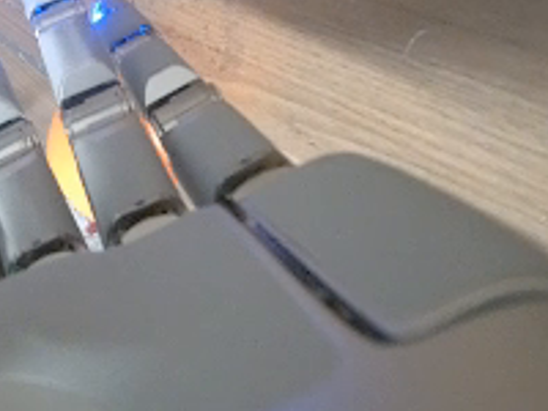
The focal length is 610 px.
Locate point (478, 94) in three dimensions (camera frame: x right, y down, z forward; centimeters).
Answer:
(4.7, -2.7, 18.2)

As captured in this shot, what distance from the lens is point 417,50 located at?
184 millimetres

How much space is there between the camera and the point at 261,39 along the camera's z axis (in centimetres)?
22.8

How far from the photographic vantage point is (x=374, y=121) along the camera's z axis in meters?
0.219

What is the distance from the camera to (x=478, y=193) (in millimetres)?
211

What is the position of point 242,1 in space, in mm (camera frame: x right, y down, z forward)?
(-10, -64, 218)

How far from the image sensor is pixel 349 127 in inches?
9.05

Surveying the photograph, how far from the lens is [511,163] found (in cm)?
19.3

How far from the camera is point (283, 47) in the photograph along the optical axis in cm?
22.3

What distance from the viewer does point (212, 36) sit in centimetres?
24.9

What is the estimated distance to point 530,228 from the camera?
20.7 centimetres
